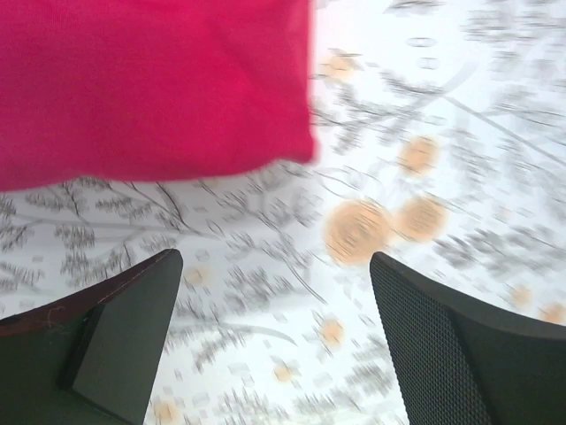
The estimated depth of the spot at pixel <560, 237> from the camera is 23 cm.
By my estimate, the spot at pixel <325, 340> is 22 cm from the camera.
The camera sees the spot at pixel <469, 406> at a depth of 7 cm.
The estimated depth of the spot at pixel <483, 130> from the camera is 20 cm.
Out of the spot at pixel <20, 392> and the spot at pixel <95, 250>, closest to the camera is the spot at pixel <20, 392>.
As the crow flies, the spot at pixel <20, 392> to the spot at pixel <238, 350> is 16 cm.
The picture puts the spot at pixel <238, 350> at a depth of 21 cm.
